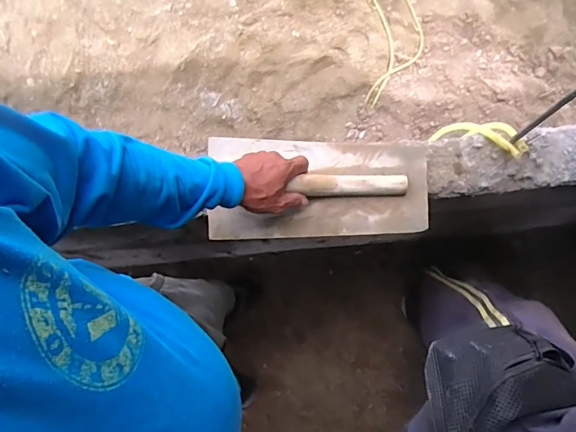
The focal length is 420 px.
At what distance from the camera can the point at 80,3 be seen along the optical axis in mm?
1717

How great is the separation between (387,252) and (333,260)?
17.4cm

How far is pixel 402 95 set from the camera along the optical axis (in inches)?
69.53

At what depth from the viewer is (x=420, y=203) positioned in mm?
635

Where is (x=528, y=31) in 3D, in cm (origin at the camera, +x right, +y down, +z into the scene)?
(109.7, -84.1, 189.7)

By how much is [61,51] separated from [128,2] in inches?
13.44

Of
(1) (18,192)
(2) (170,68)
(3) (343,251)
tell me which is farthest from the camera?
(2) (170,68)

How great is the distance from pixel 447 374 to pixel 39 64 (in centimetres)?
195.8

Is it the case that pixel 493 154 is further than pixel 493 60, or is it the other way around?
pixel 493 60

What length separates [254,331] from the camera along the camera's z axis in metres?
1.34

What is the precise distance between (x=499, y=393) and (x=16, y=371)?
433 mm

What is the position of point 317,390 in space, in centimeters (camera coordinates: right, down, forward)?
(9.4, 54.7, 132.0)

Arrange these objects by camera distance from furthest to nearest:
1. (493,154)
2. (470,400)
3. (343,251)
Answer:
(343,251) > (493,154) > (470,400)

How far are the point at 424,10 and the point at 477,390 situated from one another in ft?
6.31

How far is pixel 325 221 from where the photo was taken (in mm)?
639

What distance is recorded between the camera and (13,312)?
0.669 feet

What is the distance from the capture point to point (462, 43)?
6.176 feet

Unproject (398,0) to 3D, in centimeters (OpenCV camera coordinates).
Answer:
(51.5, -100.1, 194.7)

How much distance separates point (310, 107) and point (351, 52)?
31.9cm

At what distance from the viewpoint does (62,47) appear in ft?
5.76

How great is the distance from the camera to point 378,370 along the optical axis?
1.31 m

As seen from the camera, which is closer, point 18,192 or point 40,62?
point 18,192

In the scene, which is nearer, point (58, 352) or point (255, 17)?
point (58, 352)
